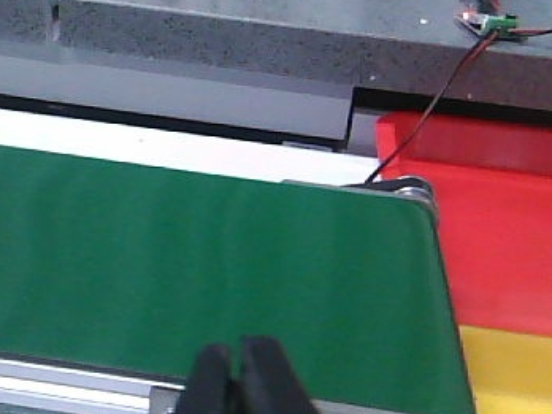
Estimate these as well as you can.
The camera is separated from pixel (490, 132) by 575 mm.
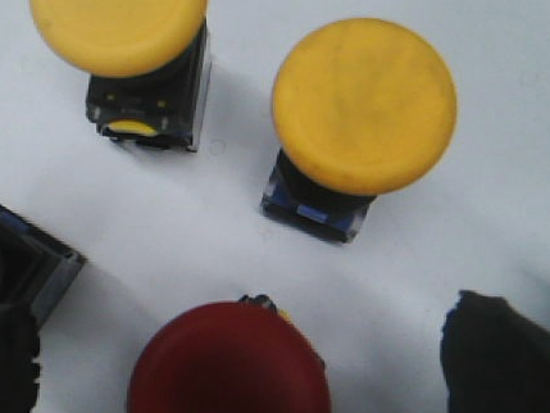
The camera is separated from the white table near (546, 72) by 213 mm.
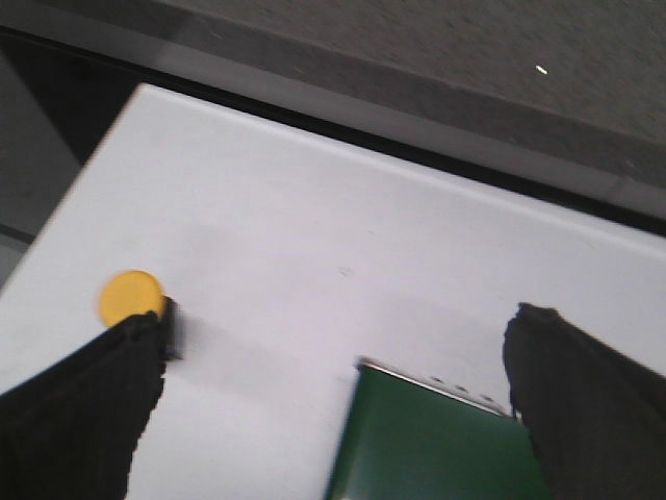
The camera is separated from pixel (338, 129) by 453 mm.
